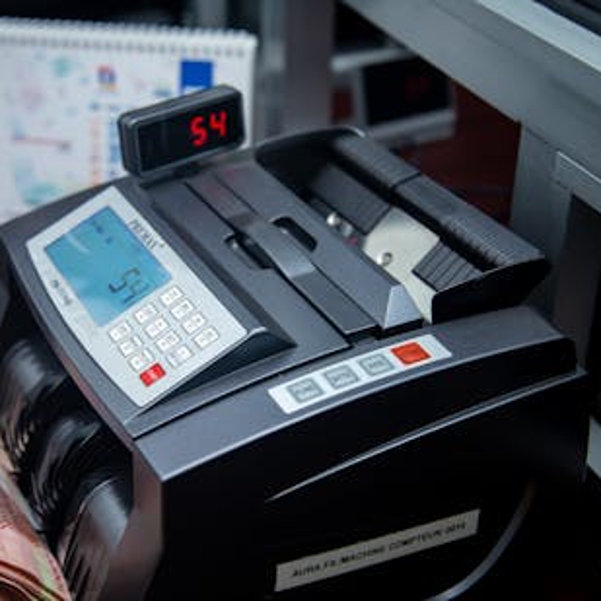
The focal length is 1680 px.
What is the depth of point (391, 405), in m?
0.811
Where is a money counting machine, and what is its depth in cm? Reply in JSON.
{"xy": [271, 368], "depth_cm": 82.3}
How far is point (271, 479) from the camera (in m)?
0.804
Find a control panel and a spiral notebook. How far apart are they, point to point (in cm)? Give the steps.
Control panel: pixel (131, 298), depth ≈ 87.4 cm
Spiral notebook: pixel (84, 98), depth ≈ 120.1 cm
Difference in the image plane ≈ 14.6 cm
Depth difference = 120.1 − 87.4 = 32.7 cm
Straight-line distance = √(difference in the image plane² + depth difference²) = √(14.6² + 32.7²) = 35.8 cm
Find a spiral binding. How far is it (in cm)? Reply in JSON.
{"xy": [119, 37], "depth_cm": 118.3}
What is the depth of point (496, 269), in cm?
85.5
